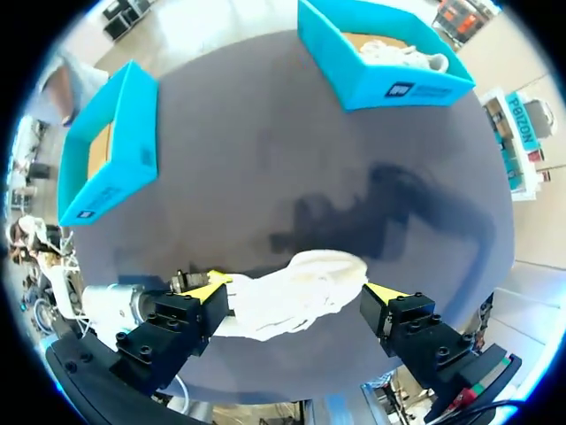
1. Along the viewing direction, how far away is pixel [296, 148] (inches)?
12.5 in
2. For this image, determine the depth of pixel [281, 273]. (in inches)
10.1 in
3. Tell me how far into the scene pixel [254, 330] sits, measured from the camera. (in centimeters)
21.9 cm
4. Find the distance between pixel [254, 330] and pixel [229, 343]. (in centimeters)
17.0 cm
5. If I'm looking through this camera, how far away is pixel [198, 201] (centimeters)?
31.5 cm
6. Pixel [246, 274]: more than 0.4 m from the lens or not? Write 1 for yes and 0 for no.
0
